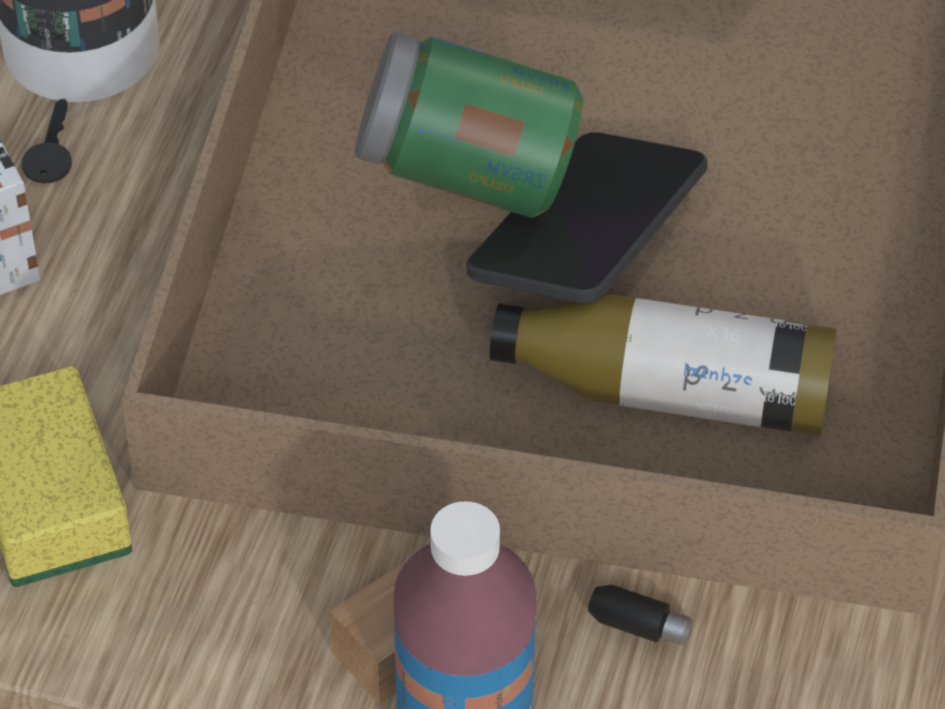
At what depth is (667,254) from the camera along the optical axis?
5.392ft

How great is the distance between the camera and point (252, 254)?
1.642 metres

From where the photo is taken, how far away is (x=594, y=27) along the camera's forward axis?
5.728 ft

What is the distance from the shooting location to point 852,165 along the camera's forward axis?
168.3 centimetres

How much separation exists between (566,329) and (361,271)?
0.140 meters

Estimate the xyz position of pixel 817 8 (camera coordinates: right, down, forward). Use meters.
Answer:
(0.197, -0.198, 1.756)

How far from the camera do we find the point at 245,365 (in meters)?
1.597

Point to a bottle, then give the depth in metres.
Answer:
(465, 618), 1.347 metres

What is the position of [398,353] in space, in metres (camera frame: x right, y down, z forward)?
(-0.038, -0.001, 1.602)

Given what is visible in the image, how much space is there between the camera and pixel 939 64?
5.672 ft

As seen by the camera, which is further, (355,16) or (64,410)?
(355,16)

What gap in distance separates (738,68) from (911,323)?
0.656ft

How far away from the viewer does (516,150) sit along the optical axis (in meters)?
1.561

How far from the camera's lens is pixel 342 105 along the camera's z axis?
170.8cm

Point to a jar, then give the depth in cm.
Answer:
[470, 124], 155.7 cm

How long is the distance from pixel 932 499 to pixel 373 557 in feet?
0.907

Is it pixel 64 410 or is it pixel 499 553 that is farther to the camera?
pixel 64 410

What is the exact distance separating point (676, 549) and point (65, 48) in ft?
1.479

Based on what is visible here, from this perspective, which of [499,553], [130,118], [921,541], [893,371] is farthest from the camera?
[130,118]
